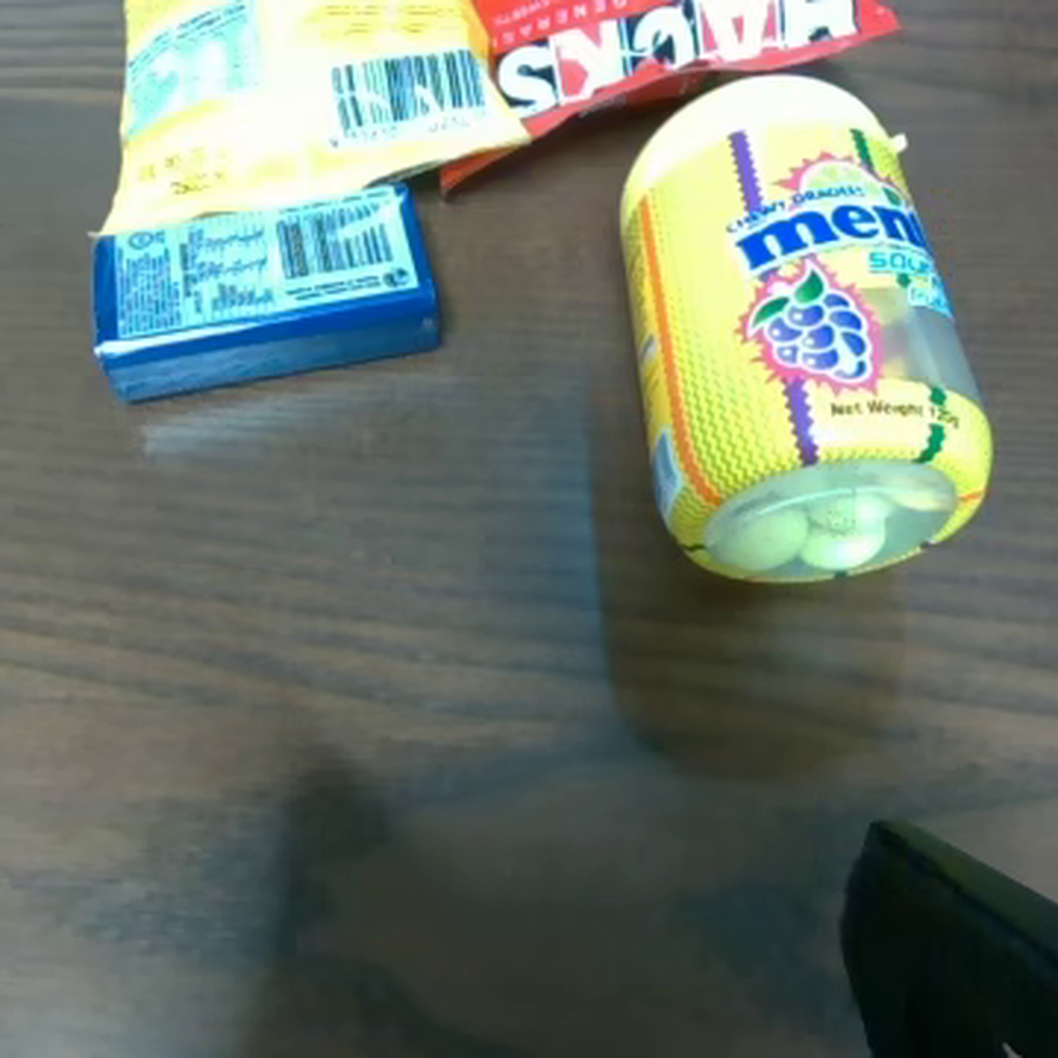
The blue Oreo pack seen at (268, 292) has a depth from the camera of 214 mm.
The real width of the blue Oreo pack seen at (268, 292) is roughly 39 mm.
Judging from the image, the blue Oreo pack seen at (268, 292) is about 75 mm long.
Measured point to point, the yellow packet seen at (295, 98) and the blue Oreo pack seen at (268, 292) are 57 mm apart.
